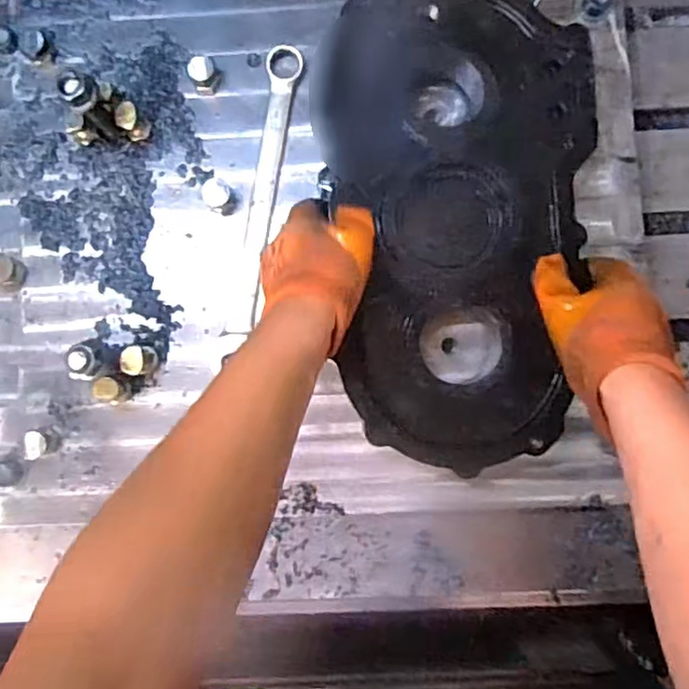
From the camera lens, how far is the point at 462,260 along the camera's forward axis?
0.575 m

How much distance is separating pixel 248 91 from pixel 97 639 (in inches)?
18.55

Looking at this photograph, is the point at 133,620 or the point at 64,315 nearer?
the point at 133,620

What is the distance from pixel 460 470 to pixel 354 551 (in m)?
0.135

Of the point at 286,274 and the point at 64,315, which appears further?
the point at 64,315

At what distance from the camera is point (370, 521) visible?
2.039ft

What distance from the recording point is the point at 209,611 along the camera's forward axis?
0.354 metres

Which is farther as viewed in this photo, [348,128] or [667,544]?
[348,128]

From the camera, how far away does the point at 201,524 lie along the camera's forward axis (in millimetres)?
363

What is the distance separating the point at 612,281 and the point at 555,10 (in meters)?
0.292

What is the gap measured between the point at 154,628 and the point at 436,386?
1.010 ft

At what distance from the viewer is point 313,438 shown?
59.7 centimetres

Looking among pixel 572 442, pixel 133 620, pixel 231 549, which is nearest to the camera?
pixel 133 620

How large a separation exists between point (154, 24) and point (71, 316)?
0.933 ft

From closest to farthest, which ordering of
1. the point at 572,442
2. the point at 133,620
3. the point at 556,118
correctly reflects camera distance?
the point at 133,620
the point at 556,118
the point at 572,442

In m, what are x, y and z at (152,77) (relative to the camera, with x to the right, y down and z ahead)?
(-0.182, -0.252, 0.595)

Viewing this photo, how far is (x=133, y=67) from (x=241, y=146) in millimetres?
127

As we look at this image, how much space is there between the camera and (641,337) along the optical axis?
46.5cm

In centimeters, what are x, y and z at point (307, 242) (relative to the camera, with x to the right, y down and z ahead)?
(-2.9, -7.6, 47.7)

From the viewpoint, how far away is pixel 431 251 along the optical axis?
1.878ft

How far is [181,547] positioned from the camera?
353mm

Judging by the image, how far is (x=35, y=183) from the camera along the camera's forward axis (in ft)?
1.945

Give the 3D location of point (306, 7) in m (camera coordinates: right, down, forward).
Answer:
(-0.038, -0.317, 0.603)
